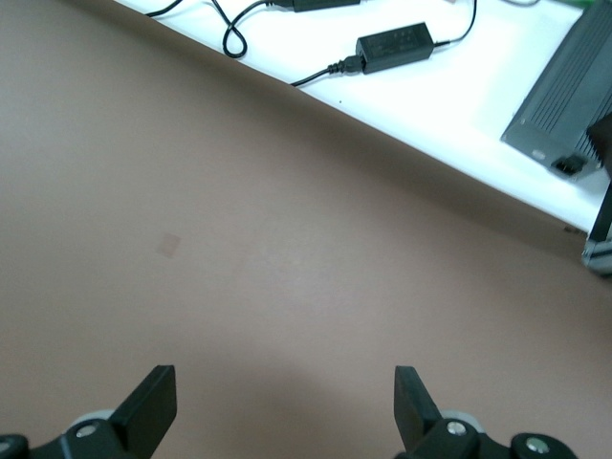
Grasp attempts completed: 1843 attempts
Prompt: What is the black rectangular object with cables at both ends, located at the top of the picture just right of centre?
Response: It appears to be a power adapter.

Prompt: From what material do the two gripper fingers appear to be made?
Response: They appear to be made of black plastic or coated metal.

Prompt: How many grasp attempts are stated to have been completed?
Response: 1843 attempts

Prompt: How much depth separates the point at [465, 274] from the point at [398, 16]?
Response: 9.5 cm

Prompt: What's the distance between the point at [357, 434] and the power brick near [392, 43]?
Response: 52.1 cm

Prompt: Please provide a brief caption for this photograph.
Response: Robot gripper above a brown surface

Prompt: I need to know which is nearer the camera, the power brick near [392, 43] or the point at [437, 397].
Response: the point at [437, 397]

